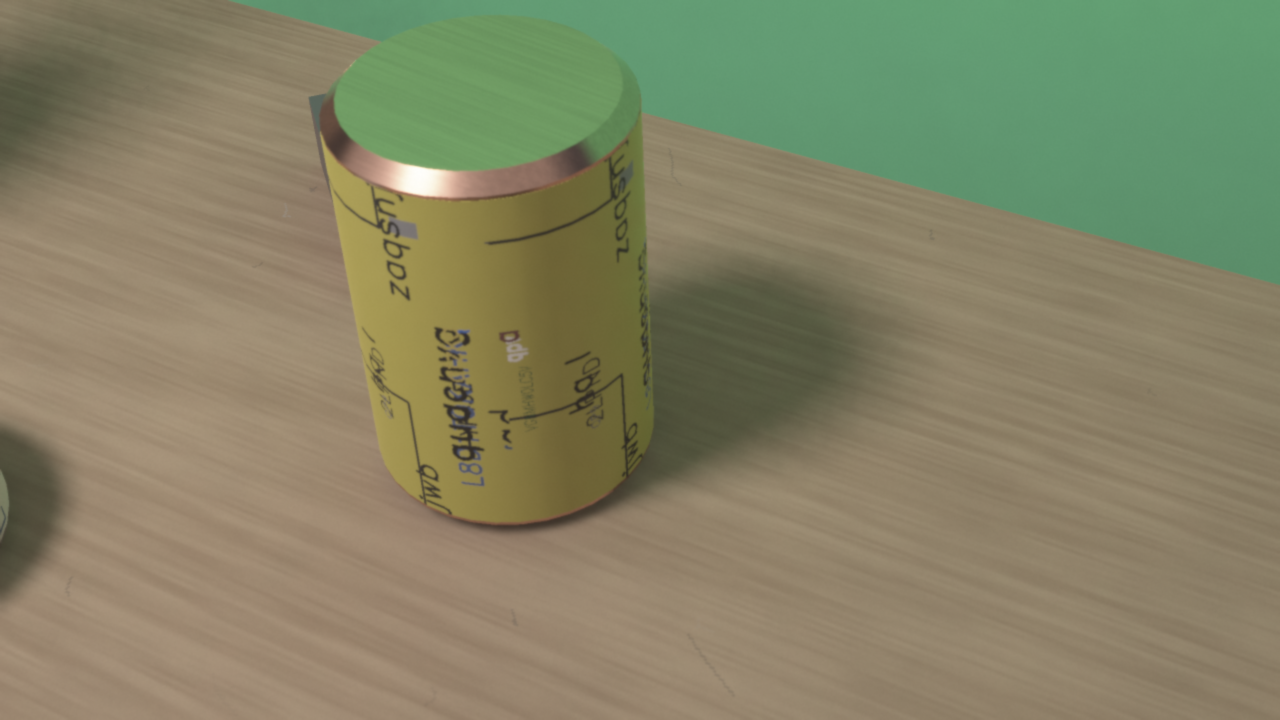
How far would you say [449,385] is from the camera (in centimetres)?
40.0

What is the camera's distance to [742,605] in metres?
0.413

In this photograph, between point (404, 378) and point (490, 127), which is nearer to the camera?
point (490, 127)

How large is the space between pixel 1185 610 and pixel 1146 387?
0.080 meters

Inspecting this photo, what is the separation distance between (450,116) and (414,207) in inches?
1.01

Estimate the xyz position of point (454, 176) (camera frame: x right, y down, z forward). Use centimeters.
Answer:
(-4.0, -3.9, 36.3)

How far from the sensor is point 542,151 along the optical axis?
1.206 feet

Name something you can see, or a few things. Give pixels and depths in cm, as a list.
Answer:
- can (497,262): 37.5 cm

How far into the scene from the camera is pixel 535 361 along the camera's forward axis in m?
0.396

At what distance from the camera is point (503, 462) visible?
0.415 m

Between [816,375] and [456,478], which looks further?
[816,375]

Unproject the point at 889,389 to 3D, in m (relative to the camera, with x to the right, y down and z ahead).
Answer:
(0.069, 0.008, 0.469)

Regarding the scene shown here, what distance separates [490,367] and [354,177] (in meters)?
0.055

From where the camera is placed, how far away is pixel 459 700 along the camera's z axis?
39.4 centimetres

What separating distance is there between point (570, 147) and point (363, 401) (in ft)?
0.440

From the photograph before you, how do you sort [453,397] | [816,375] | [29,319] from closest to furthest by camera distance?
[453,397] → [816,375] → [29,319]

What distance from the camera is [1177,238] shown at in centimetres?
61.4

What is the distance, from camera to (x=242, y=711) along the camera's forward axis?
1.292 feet
